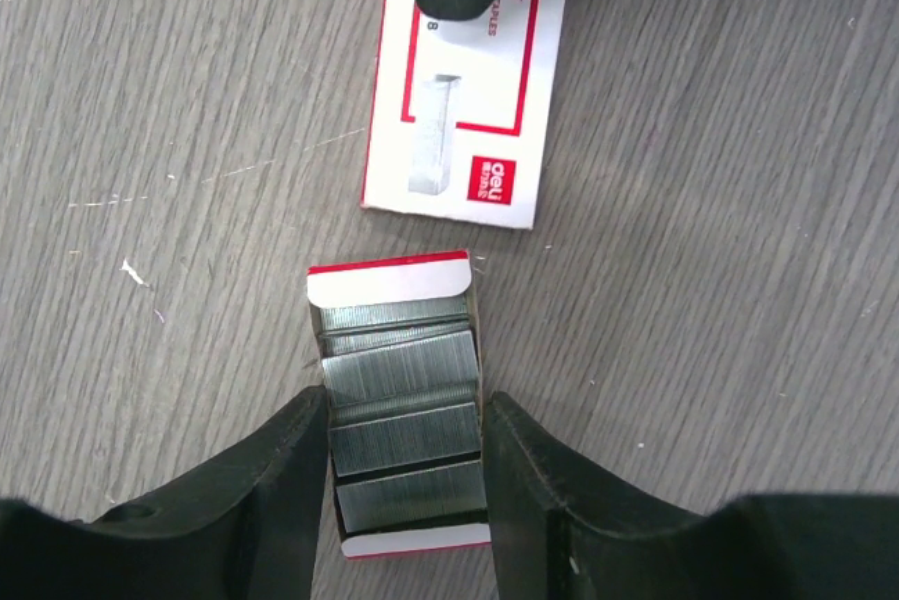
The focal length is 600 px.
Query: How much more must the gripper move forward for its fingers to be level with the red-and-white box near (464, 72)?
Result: 0.049 meters
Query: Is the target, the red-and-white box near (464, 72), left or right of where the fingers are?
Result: right
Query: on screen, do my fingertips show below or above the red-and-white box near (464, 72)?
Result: below
